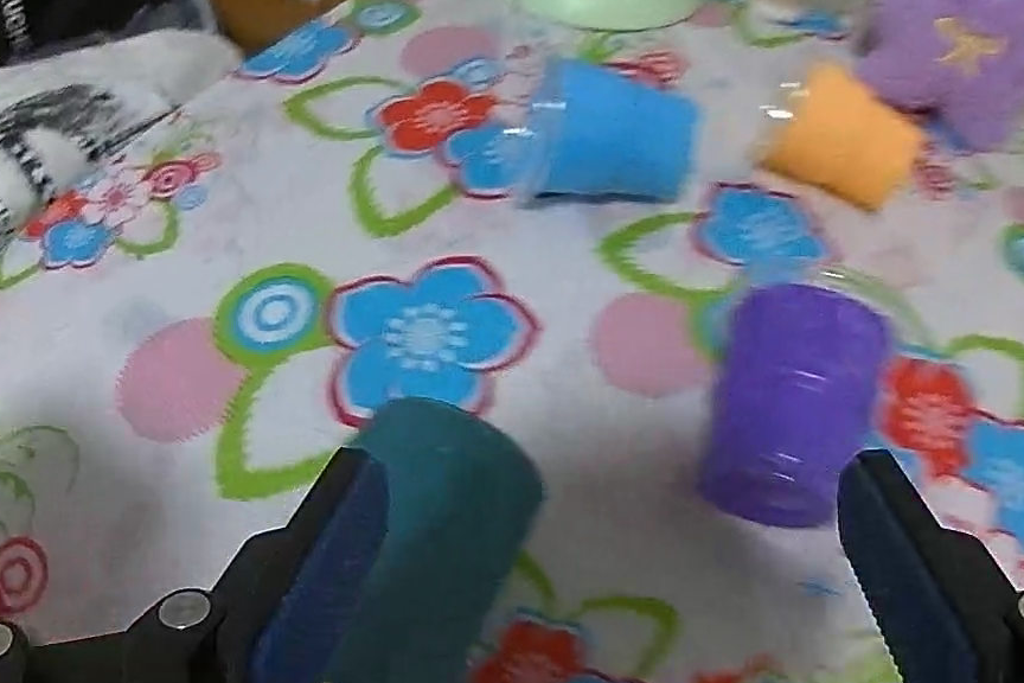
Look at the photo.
**To grasp the purple cup, what opening width is needed?
A. 12 centimetres
B. 6 centimetres**
B. 6 centimetres

**The purple cup is how far from the camera?
A. 15 centimetres
B. 40 centimetres
C. 24 centimetres**
C. 24 centimetres

